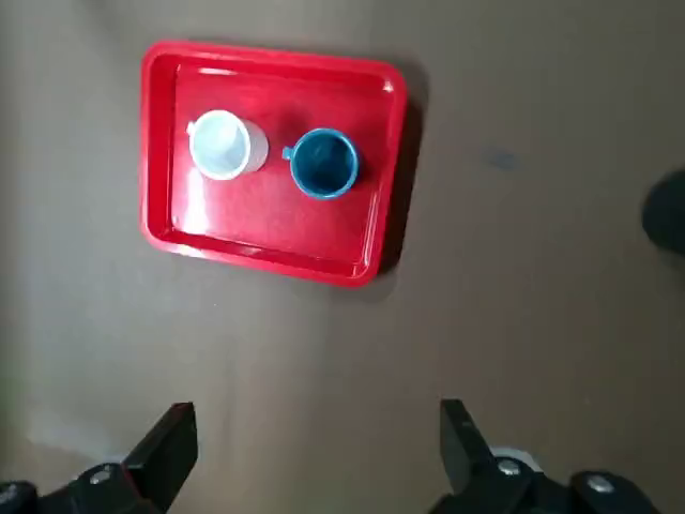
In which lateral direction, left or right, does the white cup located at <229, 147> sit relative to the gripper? left
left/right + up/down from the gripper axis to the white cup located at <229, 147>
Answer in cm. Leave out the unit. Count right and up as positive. -13.6, 15.1
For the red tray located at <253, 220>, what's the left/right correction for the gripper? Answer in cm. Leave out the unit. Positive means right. -11.6
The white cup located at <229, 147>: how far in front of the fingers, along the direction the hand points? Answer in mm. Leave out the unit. 381
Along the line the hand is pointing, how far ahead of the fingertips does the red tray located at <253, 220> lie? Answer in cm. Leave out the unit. 41.5
